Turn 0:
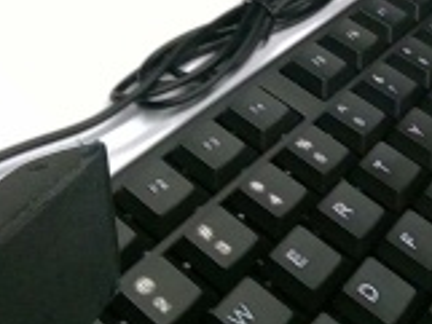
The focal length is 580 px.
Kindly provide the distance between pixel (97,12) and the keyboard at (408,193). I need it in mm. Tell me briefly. Estimated: 144 mm.
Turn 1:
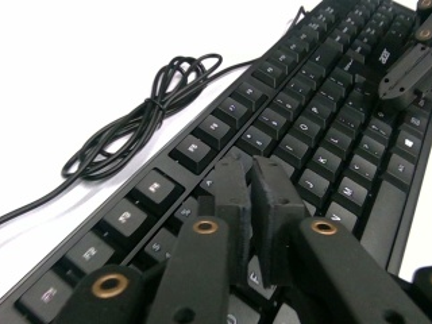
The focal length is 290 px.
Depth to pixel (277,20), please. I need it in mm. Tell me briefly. The camera is 277 mm from pixel (277,20).
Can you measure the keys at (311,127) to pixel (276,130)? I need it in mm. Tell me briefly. I'd say 23 mm.
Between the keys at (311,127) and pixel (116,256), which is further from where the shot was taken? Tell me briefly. The farther one is the keys at (311,127).
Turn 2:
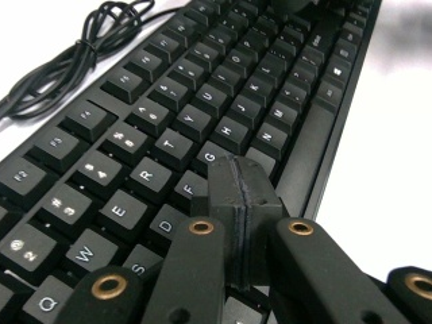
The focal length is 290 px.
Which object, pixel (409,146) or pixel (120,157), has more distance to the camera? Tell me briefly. Pixel (409,146) is deeper.
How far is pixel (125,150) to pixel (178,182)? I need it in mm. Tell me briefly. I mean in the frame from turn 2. About 28 mm, straight-line.
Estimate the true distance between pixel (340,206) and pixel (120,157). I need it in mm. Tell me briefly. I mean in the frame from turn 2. approx 116 mm
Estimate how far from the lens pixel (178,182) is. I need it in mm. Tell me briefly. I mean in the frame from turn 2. It's about 124 mm away.
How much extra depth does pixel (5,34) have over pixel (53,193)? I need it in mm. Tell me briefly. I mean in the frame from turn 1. 76 mm.
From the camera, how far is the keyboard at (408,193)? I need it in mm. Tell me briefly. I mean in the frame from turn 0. Its depth is about 157 mm.
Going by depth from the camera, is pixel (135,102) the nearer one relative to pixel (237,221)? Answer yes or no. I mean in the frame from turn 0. No.
